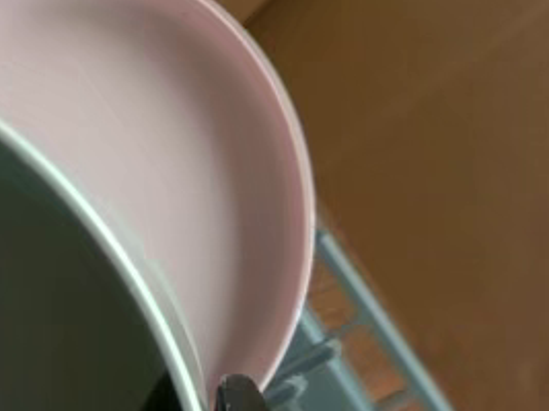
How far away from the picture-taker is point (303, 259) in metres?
0.216

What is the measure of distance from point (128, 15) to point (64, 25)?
26 millimetres

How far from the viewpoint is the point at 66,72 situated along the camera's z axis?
0.241m

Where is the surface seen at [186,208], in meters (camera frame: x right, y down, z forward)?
(-0.033, 0.001, 0.243)

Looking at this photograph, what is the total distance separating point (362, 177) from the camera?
0.697m

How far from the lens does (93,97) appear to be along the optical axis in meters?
0.243

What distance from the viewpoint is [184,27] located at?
227mm

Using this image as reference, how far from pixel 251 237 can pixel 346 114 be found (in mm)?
487

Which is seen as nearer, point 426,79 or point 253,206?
point 253,206

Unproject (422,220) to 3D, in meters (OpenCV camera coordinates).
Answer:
(0.142, 0.014, 0.672)

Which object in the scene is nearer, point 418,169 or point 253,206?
point 253,206

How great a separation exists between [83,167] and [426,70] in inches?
19.12

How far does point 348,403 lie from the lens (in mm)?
432

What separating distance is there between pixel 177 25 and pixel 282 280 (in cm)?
9.4

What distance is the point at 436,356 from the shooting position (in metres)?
0.671

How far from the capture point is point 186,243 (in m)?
0.242

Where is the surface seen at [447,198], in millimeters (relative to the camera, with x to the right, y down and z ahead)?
(163, -8, 659)

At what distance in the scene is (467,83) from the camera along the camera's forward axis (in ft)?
2.117

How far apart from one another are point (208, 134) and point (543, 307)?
0.479 meters

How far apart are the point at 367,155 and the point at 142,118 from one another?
47.2 centimetres

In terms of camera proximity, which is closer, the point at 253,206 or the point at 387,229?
the point at 253,206
